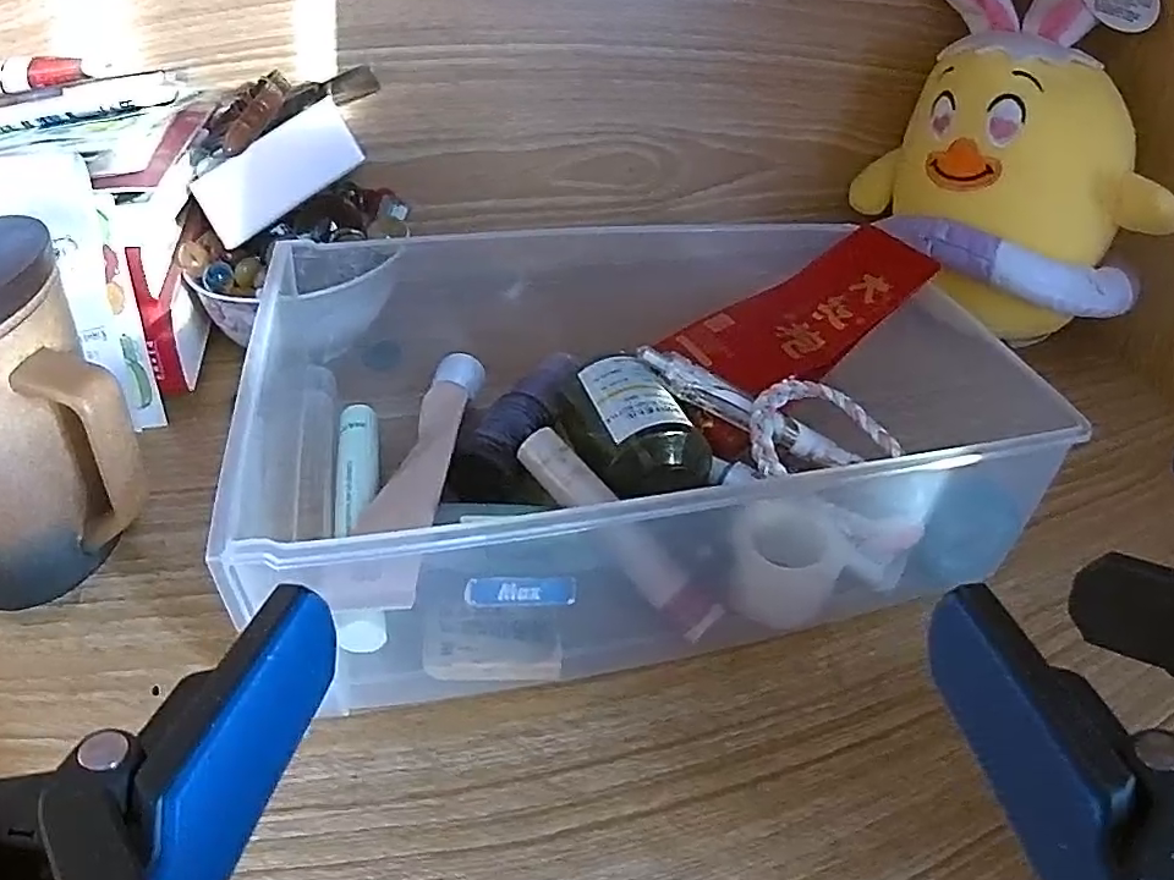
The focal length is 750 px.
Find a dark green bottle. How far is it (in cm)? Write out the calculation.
Position in the image: (623, 423)
Endpoints: (589, 465), (676, 400)
Size in pixels = √((676 − 589)² + (465 − 400)²) = 109 px
True size ≈ 3.7 cm
Depth = focal length × true size / size in pixels = 750 × 3.7 / 109 = 25.5 cm
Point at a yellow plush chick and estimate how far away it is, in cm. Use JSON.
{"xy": [1016, 180], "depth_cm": 33.8}
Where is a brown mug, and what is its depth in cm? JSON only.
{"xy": [5, 439], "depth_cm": 16.2}
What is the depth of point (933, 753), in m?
0.194
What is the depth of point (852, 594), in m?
0.228
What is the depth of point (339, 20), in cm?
31.7
